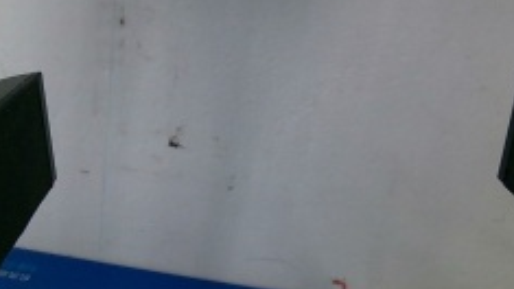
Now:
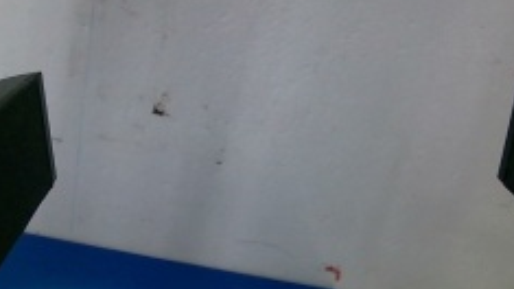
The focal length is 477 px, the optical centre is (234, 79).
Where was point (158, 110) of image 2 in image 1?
[173, 143]
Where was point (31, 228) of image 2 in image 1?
[64, 251]
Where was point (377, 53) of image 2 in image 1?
[371, 85]
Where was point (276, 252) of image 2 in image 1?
[286, 268]
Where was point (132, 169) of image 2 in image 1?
[152, 196]
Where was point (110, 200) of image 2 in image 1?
[133, 224]
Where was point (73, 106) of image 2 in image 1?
[97, 141]
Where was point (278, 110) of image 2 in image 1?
[282, 139]
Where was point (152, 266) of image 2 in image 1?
[173, 283]
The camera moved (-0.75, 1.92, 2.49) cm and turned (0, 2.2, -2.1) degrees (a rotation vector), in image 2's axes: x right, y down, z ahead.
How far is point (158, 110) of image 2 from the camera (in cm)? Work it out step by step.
Same point in image 1: (173, 143)
Lens distortion: small
Corrected for the turn = (173, 143) rotated by (0, -2.2, 2.1) degrees = (152, 141)
Disparity in y = 141 - 110 = 31 px
Pixels from centre = 141 - 79 = 62 px
Depth = (focal length * move down - pixels from centre * move ahead) / disparity = (477 * 1.92 - 62 * 2.49) / 31 = (915.84 - 154.38) / 31 = 761.46 / 31 = 24.6 cm
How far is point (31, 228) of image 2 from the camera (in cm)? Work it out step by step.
Same point in image 1: (64, 251)
Lens distortion: small
Corrected for the turn = (64, 251) rotated by (0, -2.2, 2.1) degrees = (37, 247)
Disparity in y = 247 - 228 = 19 px
Pixels from centre = 247 - 79 = 168 px
Depth = (focal length * move down - pixels from centre * move ahead) / disparity = (477 * 1.92 - 168 * 2.49) / 19 = (915.84 - 418.32) / 19 = 497.52 / 19 = 26.2 cm
